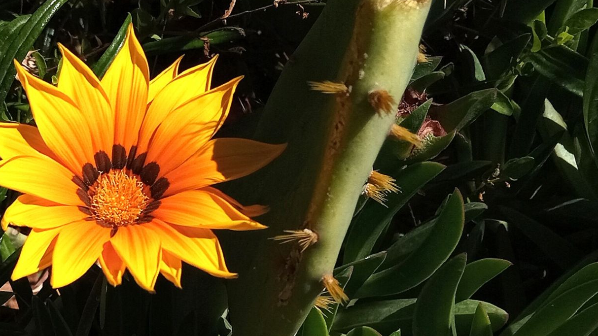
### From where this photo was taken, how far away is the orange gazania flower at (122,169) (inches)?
14.3 in

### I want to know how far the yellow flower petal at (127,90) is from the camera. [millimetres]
351 mm

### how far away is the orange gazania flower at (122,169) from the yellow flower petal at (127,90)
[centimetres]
2.3 cm

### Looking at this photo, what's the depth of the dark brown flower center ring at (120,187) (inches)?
14.1 in

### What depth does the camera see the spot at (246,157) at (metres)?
0.340 m

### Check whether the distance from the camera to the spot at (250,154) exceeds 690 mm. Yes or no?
no

